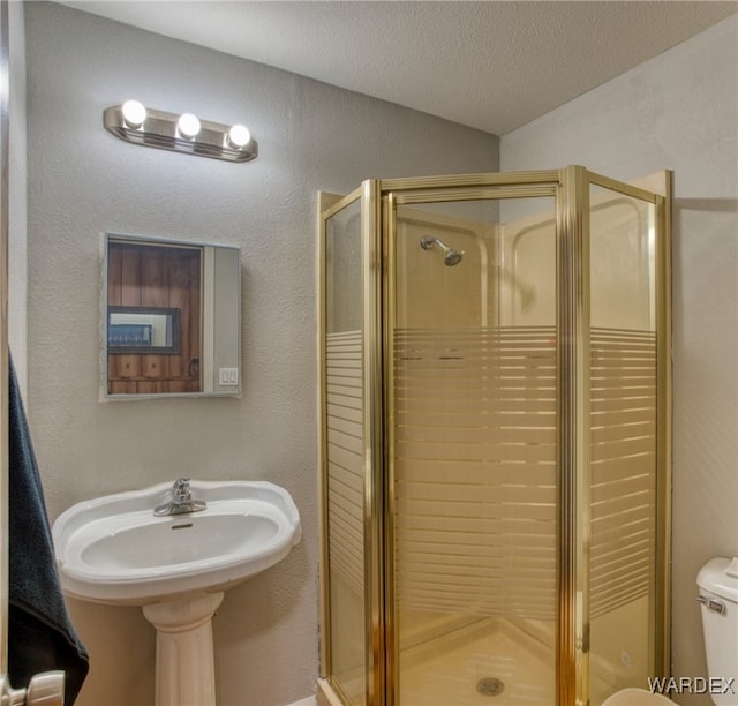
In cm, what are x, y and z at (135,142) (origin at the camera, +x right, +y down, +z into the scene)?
(-78, -71, 153)

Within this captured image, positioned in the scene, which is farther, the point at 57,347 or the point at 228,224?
the point at 228,224

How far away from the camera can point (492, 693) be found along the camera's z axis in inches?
63.1

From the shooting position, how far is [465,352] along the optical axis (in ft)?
4.87

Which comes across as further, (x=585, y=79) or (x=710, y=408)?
(x=585, y=79)

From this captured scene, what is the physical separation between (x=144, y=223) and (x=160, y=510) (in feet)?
3.18

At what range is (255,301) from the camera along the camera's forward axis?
1.74 metres

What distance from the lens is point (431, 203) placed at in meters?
1.52

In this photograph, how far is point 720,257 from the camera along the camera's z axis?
4.99 ft

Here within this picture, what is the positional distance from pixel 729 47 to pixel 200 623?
2.48m

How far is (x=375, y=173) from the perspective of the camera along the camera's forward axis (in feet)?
6.55

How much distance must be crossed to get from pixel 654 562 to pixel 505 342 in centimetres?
99

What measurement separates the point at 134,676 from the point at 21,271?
1.35 m

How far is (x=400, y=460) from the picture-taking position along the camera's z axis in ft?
5.08

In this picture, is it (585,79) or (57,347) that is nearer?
(57,347)

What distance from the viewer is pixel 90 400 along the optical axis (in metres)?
1.48

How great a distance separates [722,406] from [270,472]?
5.22 ft

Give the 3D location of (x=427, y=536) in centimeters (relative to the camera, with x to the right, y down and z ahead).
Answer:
(20, 62, 153)

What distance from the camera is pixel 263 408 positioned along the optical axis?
1.74 meters

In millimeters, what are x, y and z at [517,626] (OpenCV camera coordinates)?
(489, 904, 1510)

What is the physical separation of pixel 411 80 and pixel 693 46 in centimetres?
98
